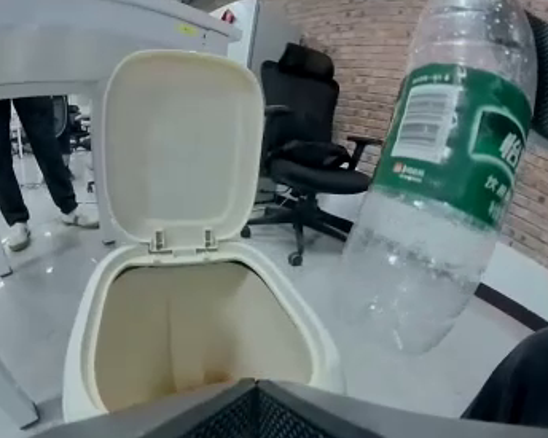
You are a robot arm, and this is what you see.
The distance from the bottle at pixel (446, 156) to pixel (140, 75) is 0.291 m.
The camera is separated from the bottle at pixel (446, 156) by 0.079 m.
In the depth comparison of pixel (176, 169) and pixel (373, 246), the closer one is pixel (373, 246).
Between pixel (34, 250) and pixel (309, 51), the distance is 1.835 m.
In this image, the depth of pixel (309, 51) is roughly 1.339 m.
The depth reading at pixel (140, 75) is 0.232 m.
